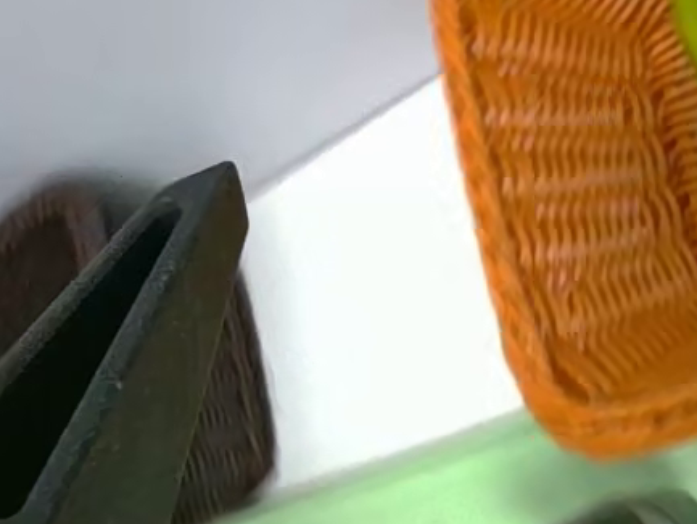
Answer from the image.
As far as I can tell, the point at <71, 105> is 48.0cm from the camera.
Relative to the camera, the point at <222, 355> sits at a depth of 55.0cm.
From where the picture was taken, the point at <652, 287> is about 35.6cm away.
Relative to the camera, the point at <234, 150> sits at a depth of 54.4cm.
